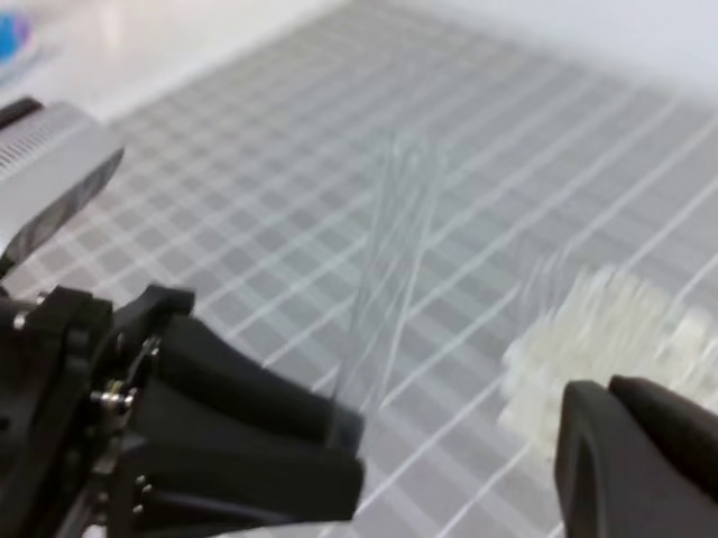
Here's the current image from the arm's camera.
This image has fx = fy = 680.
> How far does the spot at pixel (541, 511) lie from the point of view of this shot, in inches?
Roughly 16.4 inches.
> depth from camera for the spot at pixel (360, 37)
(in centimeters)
Close to 91.5 centimeters.
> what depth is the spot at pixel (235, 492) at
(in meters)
0.172 meters or so.
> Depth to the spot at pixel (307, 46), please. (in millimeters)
It's roughly 915 millimeters from the lens.
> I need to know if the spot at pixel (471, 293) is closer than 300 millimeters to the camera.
No.
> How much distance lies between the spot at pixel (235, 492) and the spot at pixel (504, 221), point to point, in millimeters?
Around 488 millimeters.
